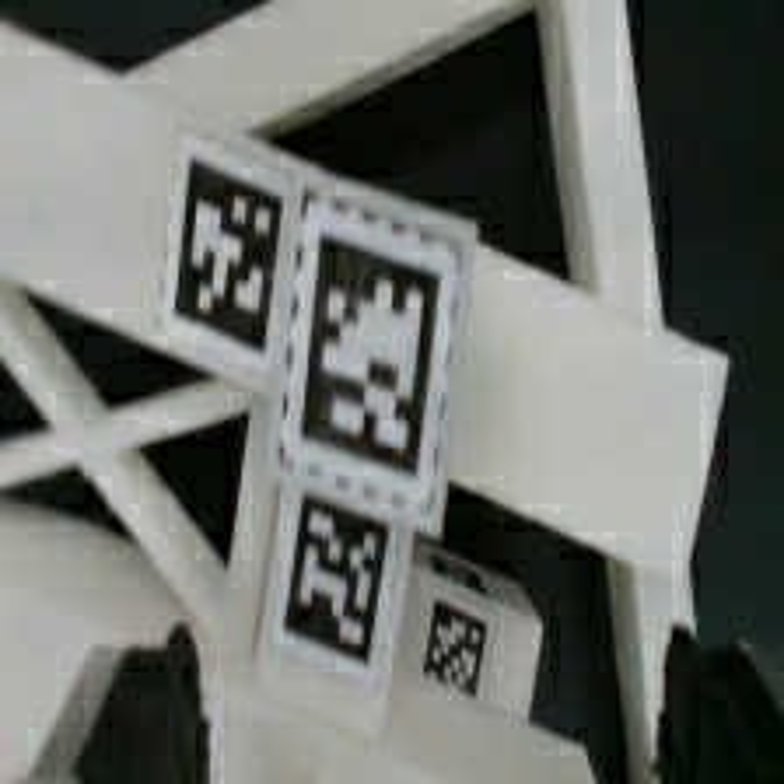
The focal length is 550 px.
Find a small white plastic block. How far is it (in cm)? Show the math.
Pixel: (337, 575)
Edge pixels: (268, 602), (396, 623)
Size in the image = √((396 − 268)² + (623 − 602)²) = 130 px
True size ≈ 2.9 cm
Distance from the camera = focal length × true size / size in the image = 550 × 2.9 / 130 = 12.3 cm
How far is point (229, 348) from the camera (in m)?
0.117
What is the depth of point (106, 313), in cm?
11.6
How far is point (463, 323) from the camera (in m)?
0.087
